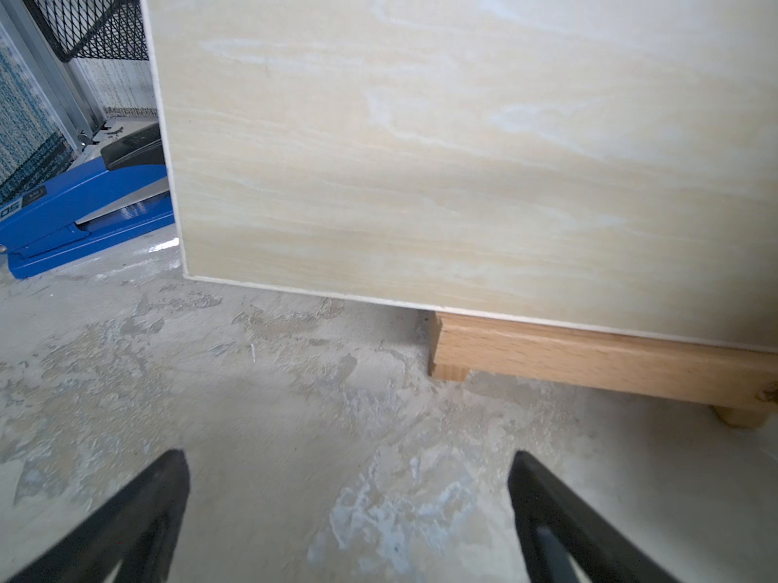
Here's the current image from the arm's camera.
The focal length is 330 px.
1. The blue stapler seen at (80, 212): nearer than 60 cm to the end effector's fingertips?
Yes.
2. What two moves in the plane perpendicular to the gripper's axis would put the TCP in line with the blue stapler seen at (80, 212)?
Left 18.5 cm, up 2.8 cm.
